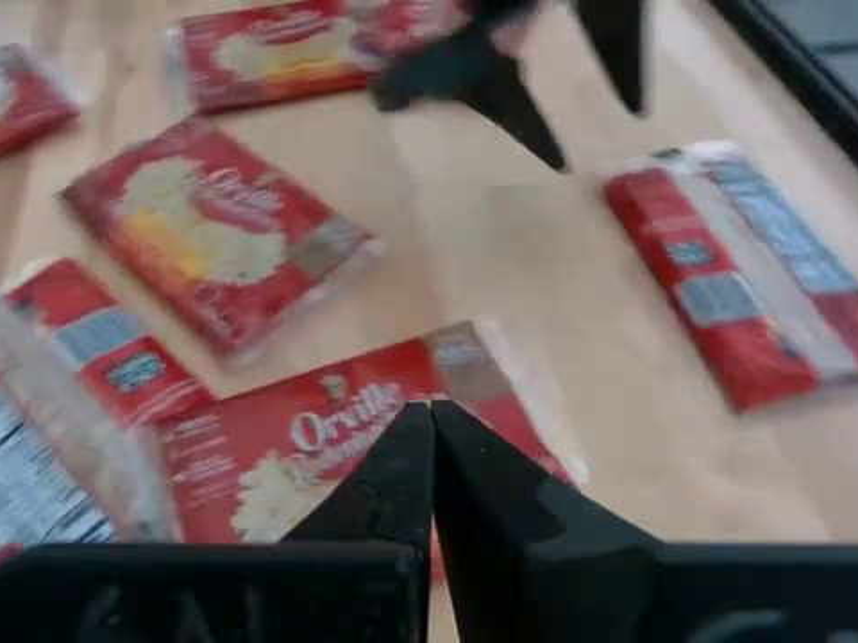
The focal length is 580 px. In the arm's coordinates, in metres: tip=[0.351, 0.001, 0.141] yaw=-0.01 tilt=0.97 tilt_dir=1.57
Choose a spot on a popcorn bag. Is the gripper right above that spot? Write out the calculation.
Popcorn bag: at (792, 331)
Spot straight below the gripper: (395, 586)
Offset right in the picture ~ 0.202 m
Offset up in the picture ~ 0.117 m
Picture right, in the arm's axes = (cos(yaw), sin(yaw)) = (cos(-0.01), sin(-0.01)) = (1.000, -0.010)
Picture up, in the arm's axes = (-sin(yaw), cos(yaw)) = (0.010, 1.000)
Move = offset right * picture right + offset up * picture up = 0.202 * (1.000, -0.010) + 0.117 * (0.010, 1.000) = (0.203, 0.115) m
Goal = tip + move = (0.351, 0.001) + (0.203, 0.115) = (0.554, 0.116) m
Distance to move = sqrt(0.203**2 + 0.115**2) = 0.233 m
Lined up (within 0.02 m)? 0.233 >= 0.02, so no
